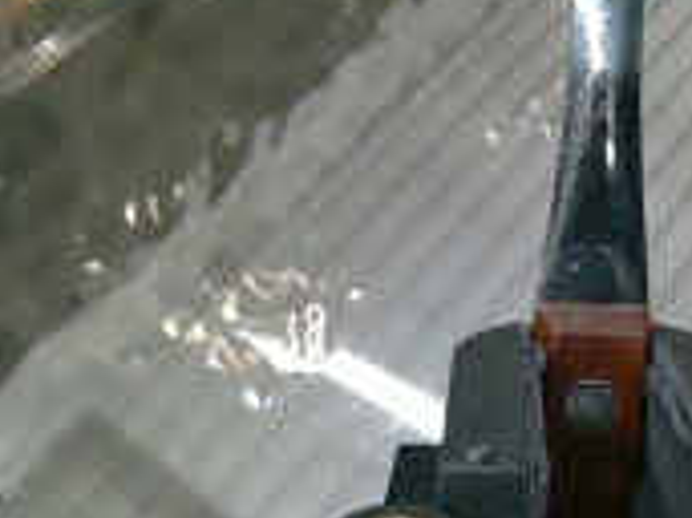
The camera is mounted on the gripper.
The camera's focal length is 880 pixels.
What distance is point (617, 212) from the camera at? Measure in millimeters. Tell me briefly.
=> The distance from the camera to point (617, 212) is 91 mm.
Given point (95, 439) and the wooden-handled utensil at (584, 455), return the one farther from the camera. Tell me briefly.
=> For point (95, 439) versus the wooden-handled utensil at (584, 455), the deeper object is point (95, 439).
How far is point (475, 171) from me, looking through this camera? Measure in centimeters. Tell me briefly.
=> From where the picture was taken, point (475, 171) is about 22.2 cm away.
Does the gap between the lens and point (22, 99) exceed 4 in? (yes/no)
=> yes
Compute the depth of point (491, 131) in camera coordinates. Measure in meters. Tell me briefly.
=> Point (491, 131) is at a depth of 0.228 m.
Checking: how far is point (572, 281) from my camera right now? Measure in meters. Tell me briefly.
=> Looking through the camera, point (572, 281) is about 0.092 m away.
